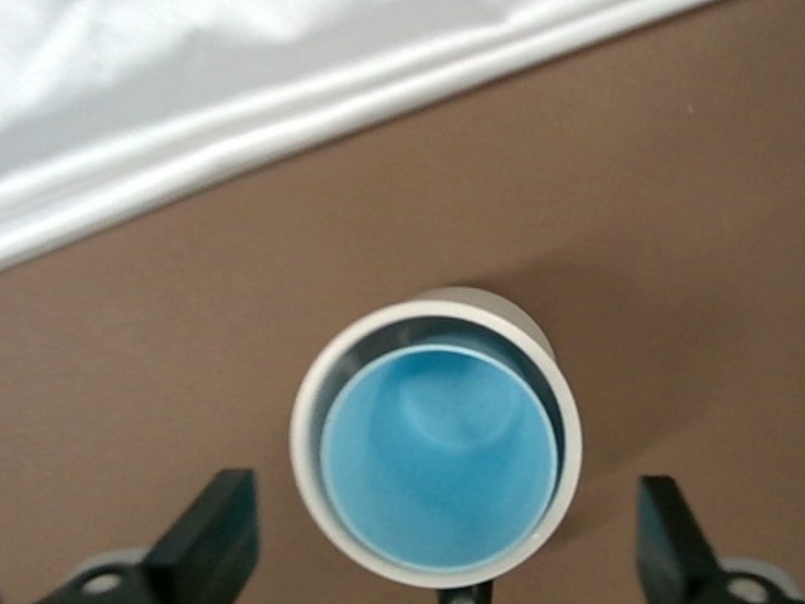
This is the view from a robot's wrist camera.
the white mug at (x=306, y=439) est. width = 3.6 inches
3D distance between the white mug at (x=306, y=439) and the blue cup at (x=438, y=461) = 2.7 inches
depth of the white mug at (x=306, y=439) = 9.0 inches
